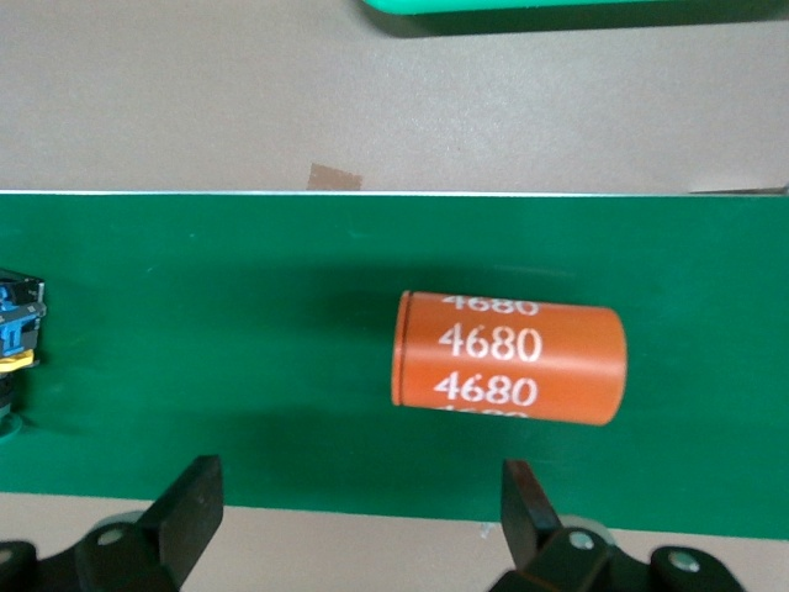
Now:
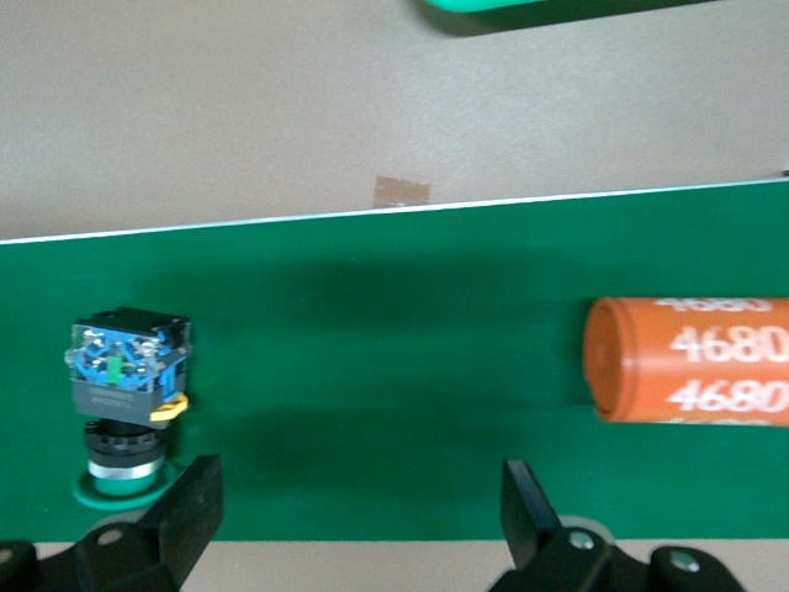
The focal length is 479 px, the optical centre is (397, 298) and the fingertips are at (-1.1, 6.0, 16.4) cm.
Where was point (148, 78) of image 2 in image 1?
[98, 48]
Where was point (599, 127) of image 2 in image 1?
[523, 135]
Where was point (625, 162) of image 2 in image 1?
[546, 170]
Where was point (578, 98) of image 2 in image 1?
[505, 105]
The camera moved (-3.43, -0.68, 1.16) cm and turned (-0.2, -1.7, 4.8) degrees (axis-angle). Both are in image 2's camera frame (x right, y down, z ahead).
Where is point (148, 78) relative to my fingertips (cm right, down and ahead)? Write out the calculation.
Match in image 1: (98, 48)
Lens distortion: small
With the camera's turn undone = (98, 48) rotated by (0.2, 1.7, -4.8) degrees = (97, 75)
Shift in x = 97 - 148 = -51 px
Pixels from centre = 97 - 397 = -300 px
Depth = (focal length · move right - pixels from centre · move ahead) / shift = (479 · (-3.43) - (-300) · 1.16) / (-51) = (-1642.97 - (-348)) / (-51) = -1294.97 / (-51) = 25.4 cm
Right of the camera ≈ -13.4 cm
Down from the camera ≈ -11.8 cm
From the fingertips = (right, down, depth) - fingertips = (-13.4, -11.8, 25.4) - (-1.1, 6.0, 16.4) = (-12.3, -17.8, 9.0) cm
Between the fingers? no
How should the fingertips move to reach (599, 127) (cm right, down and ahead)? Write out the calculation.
Match in image 1: (523, 135)
Lens distortion: small
With the camera's turn undone = (523, 135) rotated by (0.2, 1.7, -4.8) degrees = (524, 121)
Shift in x = 524 - 599 = -75 px
Pixels from centre = 524 - 397 = 127 px
Depth = (focal length · move right - pixels from centre · move ahead) / shift = (479 · (-3.43) - 127 · 1.16) / (-75) = (-1642.97 - 147.32) / (-75) = -1790.29 / (-75) = 23.9 cm
Right of the camera = (x - centre x) · depth / focal length = (599 - 397) · 23.9 / 479 = 10.1 cm
Down from the camera = (y - centre y) · depth / focal length = (127 - 298) · 23.9 / 479 = -8.5 cm
From the fingertips = (right, down, depth) - fingertips = (10.1, -8.5, 23.9) - (-1.1, 6.0, 16.4) = (11.2, -14.5, 7.5) cm
Between the fingers? no
